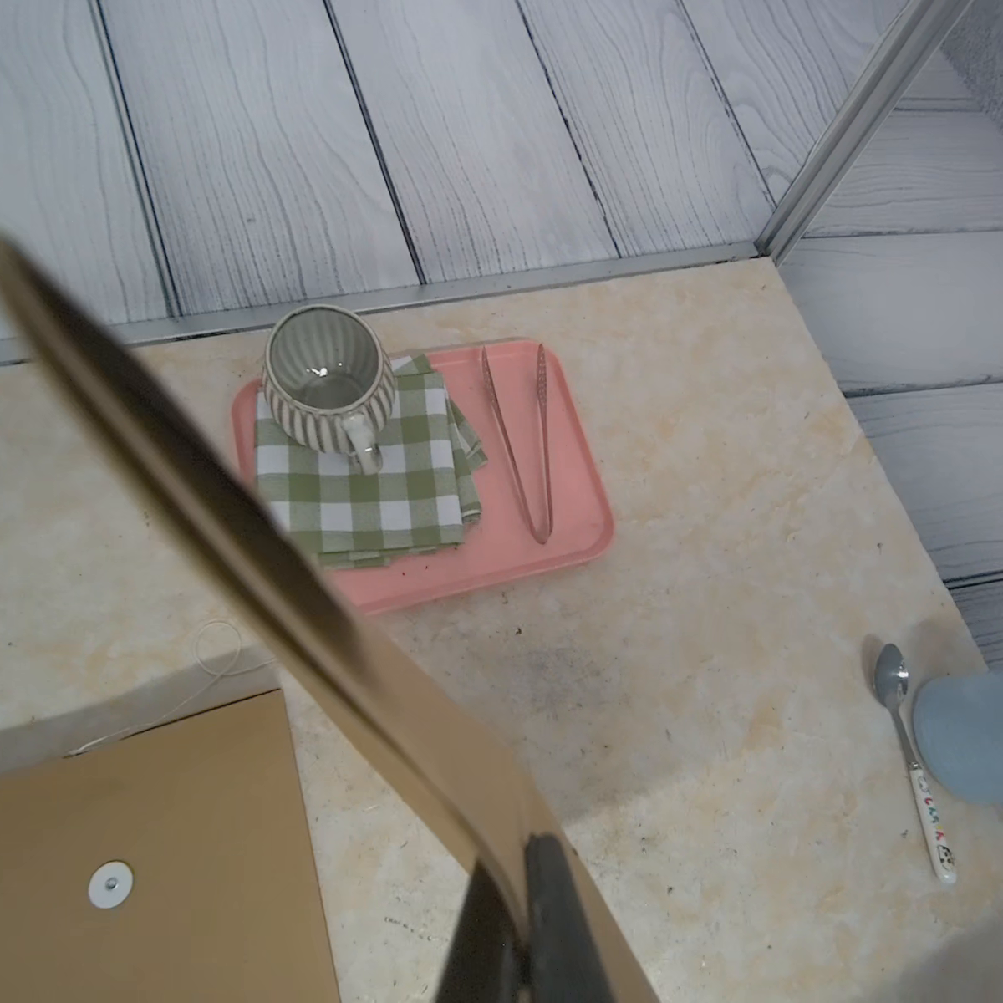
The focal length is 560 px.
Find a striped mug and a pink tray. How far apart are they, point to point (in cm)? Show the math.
Striped mug: at (326, 367), depth ~ 45.5 cm
Pink tray: at (498, 555), depth ~ 48.1 cm
Difference in the image plane ~ 20.1 cm
Depth difference = 48.1 - 45.5 = 2.6 cm
Distance = sqrt(difference in the image plane**2 + depth difference**2) = sqrt(20.1**2 + 2.6**2) = 20.3 cm
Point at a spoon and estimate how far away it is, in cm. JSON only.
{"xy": [888, 666], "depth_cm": 50.7}
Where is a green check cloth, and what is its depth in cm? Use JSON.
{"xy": [353, 516], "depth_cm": 45.7}
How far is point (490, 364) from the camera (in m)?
0.55
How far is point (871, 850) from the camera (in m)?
0.46
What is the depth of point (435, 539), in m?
0.46
